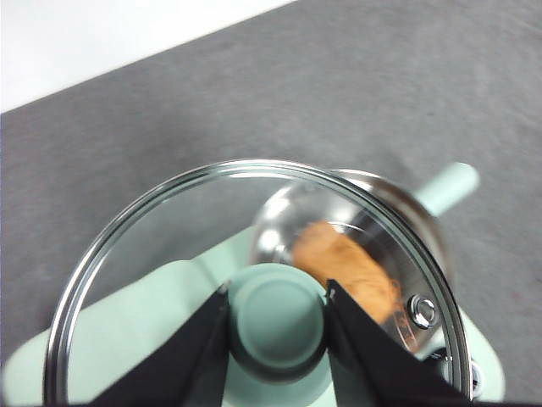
How big is the depth gap between the spot at (151,34) and the spot at (54,253) in m?
0.105 m.
From the camera's viewpoint, is the spot at (56,209) closer in than the spot at (512,80)?
Yes.
How far from the spot at (54,253) is the spot at (9,218) in m?
0.070 m.
How far off is the spot at (47,132) from whoever took this picture in m?
0.476 m.
